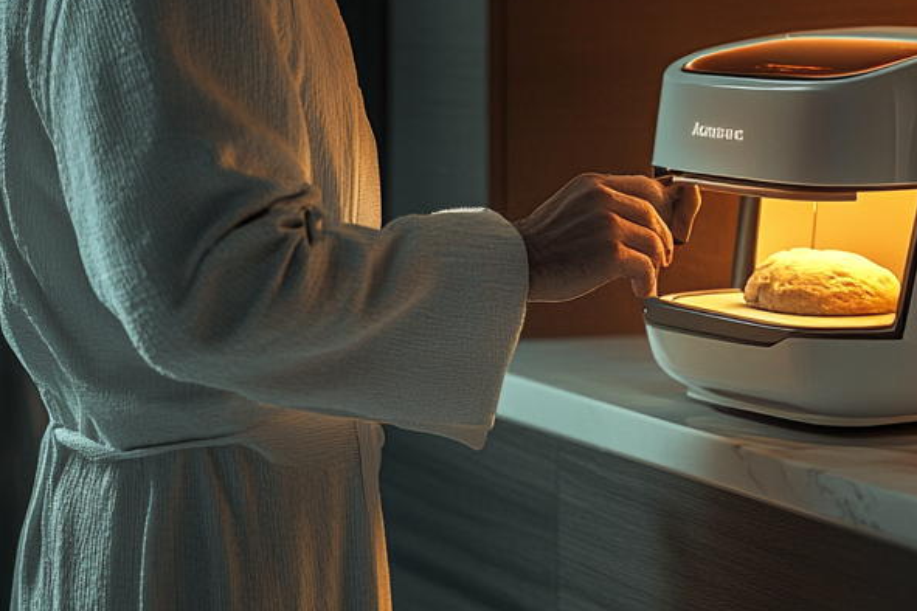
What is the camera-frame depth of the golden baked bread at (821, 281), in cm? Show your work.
Opposite edges: (748, 278), (899, 290)
Physical size parallel to the image plane ~ 13.6 cm
Apparent size = sqrt((899 - 748)**2 + (290 - 278)**2) = 151 px
Focal length ~ 1810 px
Distance from the camera = focal length * physical size / apparent size = 1810 * 13.6 / 151 = 163.0 cm
